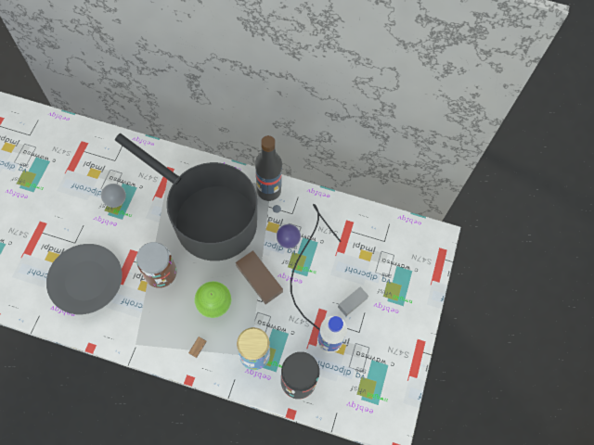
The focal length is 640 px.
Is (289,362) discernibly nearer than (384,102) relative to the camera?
Yes

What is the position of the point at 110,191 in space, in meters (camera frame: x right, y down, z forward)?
(-0.430, -0.072, 1.481)

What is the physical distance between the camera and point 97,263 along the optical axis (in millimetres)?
1466

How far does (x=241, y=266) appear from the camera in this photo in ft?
4.764

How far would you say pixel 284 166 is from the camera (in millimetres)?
1987

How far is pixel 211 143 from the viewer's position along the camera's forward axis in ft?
6.555

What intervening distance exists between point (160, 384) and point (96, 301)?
95.4 cm

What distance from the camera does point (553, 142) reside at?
2740mm

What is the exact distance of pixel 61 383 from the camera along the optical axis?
227.9 cm

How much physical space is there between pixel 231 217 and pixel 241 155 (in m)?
0.525

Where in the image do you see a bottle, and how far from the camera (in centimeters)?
(268, 171), 141.1 centimeters

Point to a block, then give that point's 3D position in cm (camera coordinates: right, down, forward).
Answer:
[353,301], at (12.5, 17.7, 143.0)

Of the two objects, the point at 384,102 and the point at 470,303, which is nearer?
the point at 384,102

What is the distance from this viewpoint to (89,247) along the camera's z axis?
4.812 feet

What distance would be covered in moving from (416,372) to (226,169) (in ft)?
2.032

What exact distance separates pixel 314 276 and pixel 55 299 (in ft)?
1.898

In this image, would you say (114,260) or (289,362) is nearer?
(289,362)

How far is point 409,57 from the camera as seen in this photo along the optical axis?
1.367m

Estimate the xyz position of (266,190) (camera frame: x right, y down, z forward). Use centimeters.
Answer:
(-7.0, -7.5, 149.3)
